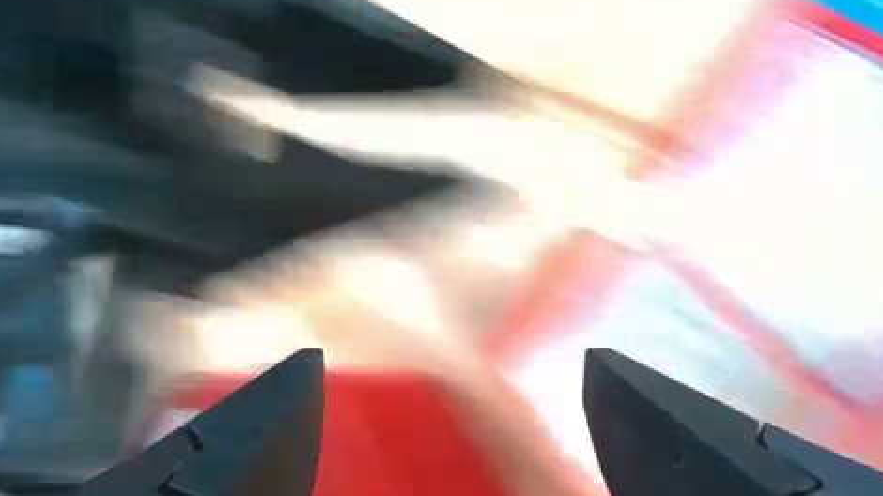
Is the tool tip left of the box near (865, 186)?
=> Yes
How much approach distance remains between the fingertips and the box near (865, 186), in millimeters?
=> 45 mm
